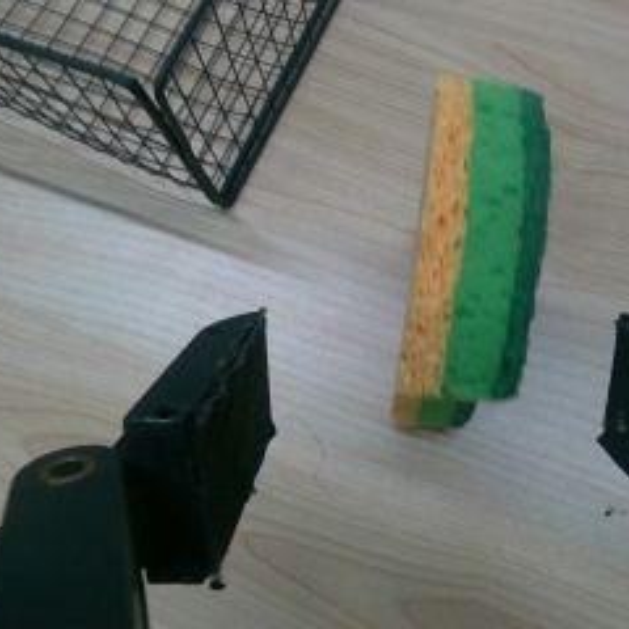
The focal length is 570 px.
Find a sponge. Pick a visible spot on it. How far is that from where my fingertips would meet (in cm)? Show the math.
Where the fingertips would meet: pixel (434, 347), depth ~ 11.2 cm
Sponge: pixel (486, 208), depth ~ 11.9 cm
Ahead = object depth - fingertip depth = 11.9 - 11.2 = 0.7 cm
Right of the fingertips ~ 1.1 cm
Down from the fingertips ~ -2.9 cm
Distance = sqrt(ahead**2 + right**2 + down**2) = sqrt(0.7**2 + 1.1**2 + (-2.9)**2) = 3.2 cm
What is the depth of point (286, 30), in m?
0.255
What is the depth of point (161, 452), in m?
0.068
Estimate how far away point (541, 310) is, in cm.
21.6
